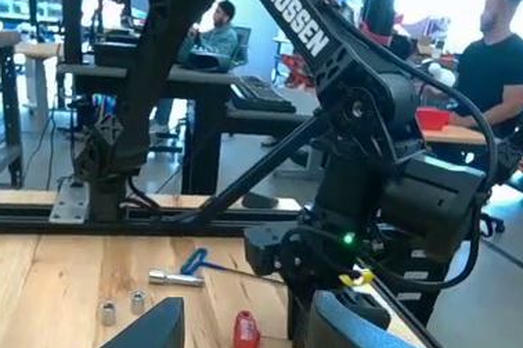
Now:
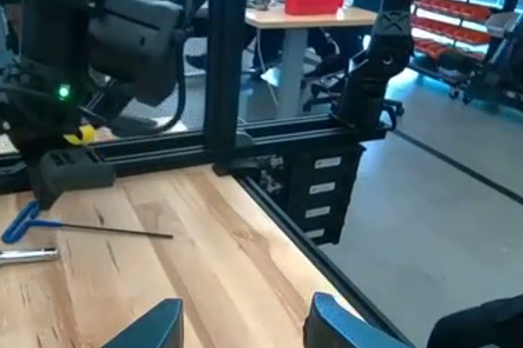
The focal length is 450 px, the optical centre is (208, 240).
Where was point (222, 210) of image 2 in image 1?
hidden
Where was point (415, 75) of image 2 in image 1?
[521, 196]
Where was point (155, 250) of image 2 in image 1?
[277, 293]
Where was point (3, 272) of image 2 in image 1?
[165, 288]
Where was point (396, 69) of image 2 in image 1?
[493, 183]
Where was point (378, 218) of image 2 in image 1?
[468, 329]
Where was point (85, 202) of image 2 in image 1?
[222, 251]
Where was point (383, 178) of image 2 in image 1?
[477, 291]
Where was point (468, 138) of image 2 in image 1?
out of view
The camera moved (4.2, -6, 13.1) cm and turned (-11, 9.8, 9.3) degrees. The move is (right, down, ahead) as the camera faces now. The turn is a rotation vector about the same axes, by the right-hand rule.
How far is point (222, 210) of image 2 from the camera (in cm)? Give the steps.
Same point in image 1: hidden, so can't triangulate
Depth by eye: about 51.3 cm
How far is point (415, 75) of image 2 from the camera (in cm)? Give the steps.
Same point in image 1: (521, 196)
Lens distortion: small
Corrected for the turn = (521, 196) rotated by (11, -9.8, -9.3) degrees = (412, 72)
Disparity in x = 412 - 415 = -3 px, too small to triangulate
Depth by eye: about 356.6 cm
